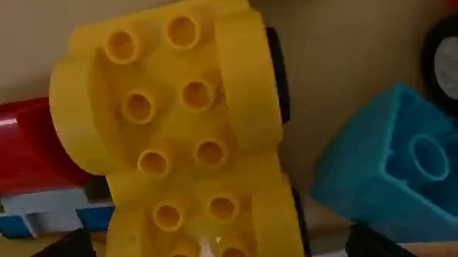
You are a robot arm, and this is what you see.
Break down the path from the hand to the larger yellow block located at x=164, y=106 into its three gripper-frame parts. 0.6 inches to the left, then 1.8 inches up, then 0.0 inches forward
